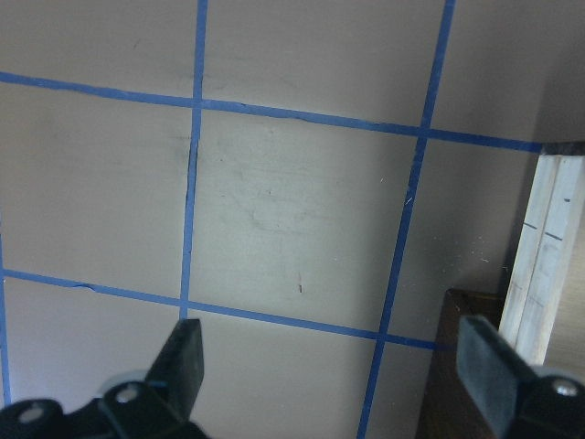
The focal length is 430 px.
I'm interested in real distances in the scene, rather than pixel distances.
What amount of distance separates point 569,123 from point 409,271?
0.710 ft

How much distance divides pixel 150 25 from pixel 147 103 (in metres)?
0.079

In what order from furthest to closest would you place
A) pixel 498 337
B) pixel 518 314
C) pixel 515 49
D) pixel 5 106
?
pixel 5 106
pixel 515 49
pixel 518 314
pixel 498 337

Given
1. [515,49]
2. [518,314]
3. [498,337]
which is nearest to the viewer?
[498,337]

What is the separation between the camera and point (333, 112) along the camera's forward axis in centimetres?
44.1

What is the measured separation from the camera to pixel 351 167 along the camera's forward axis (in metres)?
0.453

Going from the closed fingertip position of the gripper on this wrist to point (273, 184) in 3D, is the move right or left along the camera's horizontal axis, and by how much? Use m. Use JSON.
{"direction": "left", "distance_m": 0.040}

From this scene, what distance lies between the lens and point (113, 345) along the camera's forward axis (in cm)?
53.9

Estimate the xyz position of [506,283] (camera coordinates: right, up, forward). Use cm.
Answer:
(22.6, -7.2, 46.6)

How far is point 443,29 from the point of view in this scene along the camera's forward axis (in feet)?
1.350

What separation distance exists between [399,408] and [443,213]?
24.6 cm

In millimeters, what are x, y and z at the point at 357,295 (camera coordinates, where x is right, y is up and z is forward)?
(66, -88, 488)

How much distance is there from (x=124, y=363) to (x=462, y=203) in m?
0.452

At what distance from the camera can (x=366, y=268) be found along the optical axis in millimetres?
479

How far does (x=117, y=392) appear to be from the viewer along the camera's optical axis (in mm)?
98

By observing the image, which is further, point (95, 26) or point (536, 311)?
point (95, 26)

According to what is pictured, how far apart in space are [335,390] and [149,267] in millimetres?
268

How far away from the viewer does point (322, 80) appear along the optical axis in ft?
1.426

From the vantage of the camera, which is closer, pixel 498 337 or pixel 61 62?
pixel 498 337

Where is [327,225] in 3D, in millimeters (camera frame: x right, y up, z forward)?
(31, -8, 471)

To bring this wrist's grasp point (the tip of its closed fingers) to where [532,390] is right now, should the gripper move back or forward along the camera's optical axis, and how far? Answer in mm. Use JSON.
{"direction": "back", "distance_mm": 58}

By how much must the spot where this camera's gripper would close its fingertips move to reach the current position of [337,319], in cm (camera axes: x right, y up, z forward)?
(3.3, -7.9, 33.9)

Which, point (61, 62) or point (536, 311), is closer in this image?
point (536, 311)

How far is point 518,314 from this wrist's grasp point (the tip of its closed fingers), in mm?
236

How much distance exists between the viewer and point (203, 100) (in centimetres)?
45.2

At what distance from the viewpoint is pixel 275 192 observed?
468 mm

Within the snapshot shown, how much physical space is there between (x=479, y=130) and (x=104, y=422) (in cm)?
42.7
